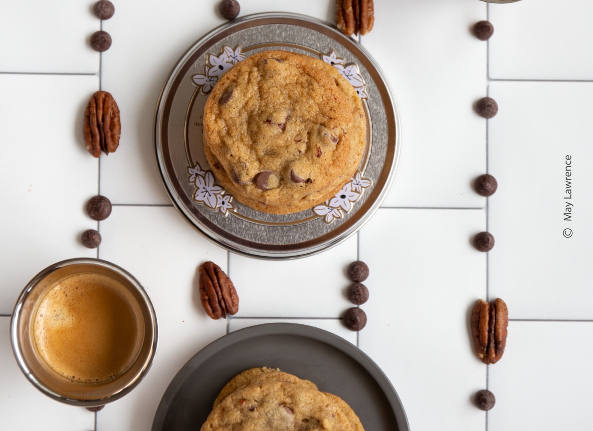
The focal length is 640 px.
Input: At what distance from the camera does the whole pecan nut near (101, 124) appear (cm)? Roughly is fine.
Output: Roughly 32 cm
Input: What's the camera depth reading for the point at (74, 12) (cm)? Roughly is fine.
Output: Roughly 33 cm
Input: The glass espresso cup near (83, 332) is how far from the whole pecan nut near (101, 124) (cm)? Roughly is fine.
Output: Roughly 10 cm
